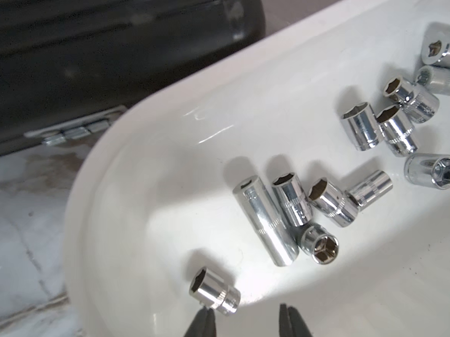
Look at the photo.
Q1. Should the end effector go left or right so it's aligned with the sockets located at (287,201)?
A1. right

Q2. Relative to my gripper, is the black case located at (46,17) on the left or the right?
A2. left

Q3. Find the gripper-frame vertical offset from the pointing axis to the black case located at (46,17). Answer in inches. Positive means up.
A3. 3.6

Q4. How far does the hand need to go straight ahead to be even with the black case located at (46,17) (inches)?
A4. 0.5

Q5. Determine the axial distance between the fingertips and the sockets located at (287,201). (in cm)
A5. 5.5

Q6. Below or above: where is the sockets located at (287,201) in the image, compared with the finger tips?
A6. above

